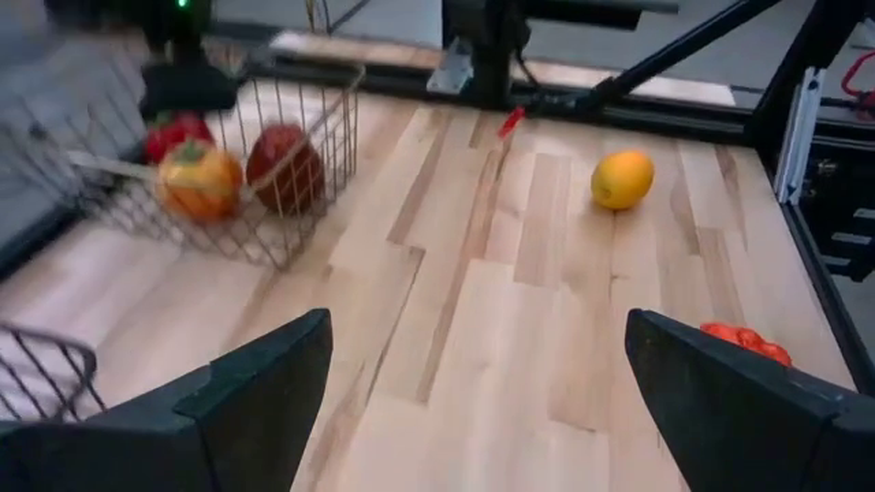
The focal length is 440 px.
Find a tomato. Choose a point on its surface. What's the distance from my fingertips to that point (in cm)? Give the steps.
Where the fingertips would meet: pixel (482, 327), depth: about 11.0 cm
Tomato: pixel (198, 170), depth: about 42.0 cm
Forward = object depth - fingertip depth = 42.0 - 11.0 = 31.0 cm
Right of the fingertips: about -24.1 cm
Down from the fingertips: about -9.5 cm
Distance = sqrt(forward^2 + right^2 + down^2) = sqrt(31.0^2 + (-24.1)^2 + (-9.5)^2) = 40.4 cm
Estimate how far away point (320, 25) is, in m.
1.09
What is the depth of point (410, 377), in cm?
34.3
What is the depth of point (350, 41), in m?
0.76
